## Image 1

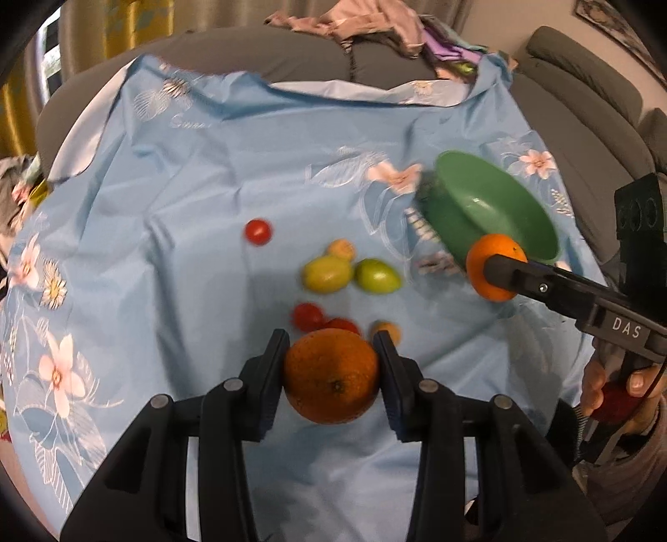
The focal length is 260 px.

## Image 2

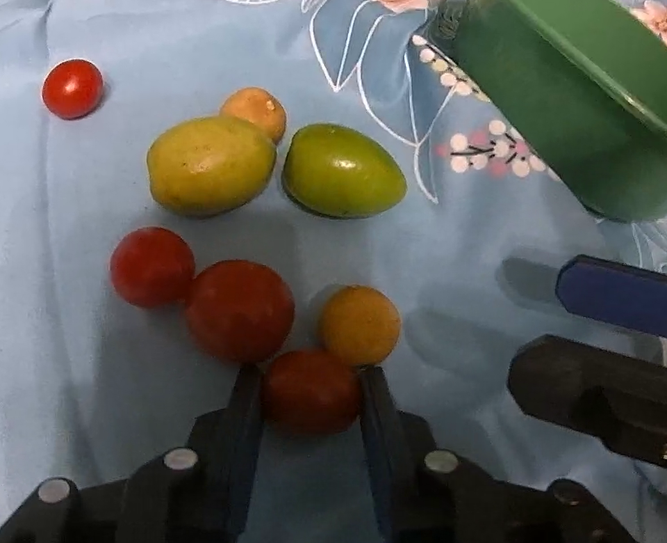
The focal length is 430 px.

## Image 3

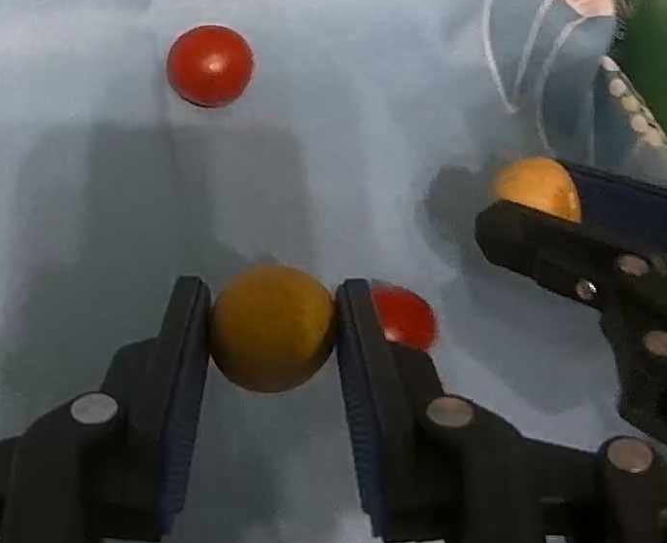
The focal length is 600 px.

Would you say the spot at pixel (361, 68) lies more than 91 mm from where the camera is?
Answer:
yes
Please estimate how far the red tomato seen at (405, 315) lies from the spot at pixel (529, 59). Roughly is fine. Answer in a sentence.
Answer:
Going straight from the red tomato seen at (405, 315) to the spot at pixel (529, 59) covers 138 mm.
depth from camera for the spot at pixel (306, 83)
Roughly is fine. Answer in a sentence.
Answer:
The z-distance from the camera to the spot at pixel (306, 83) is 210 mm.
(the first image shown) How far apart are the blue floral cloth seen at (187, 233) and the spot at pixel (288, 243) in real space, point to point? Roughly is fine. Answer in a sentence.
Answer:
The spot at pixel (288, 243) lies at a distance from the blue floral cloth seen at (187, 233) of about 113 mm.
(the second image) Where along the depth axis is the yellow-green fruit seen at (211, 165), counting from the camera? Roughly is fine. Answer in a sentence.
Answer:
Measured from the camera, the yellow-green fruit seen at (211, 165) is 129 mm away.
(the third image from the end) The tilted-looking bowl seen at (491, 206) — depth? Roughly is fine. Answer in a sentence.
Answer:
Seen from the camera, the tilted-looking bowl seen at (491, 206) lies at a depth of 347 mm.
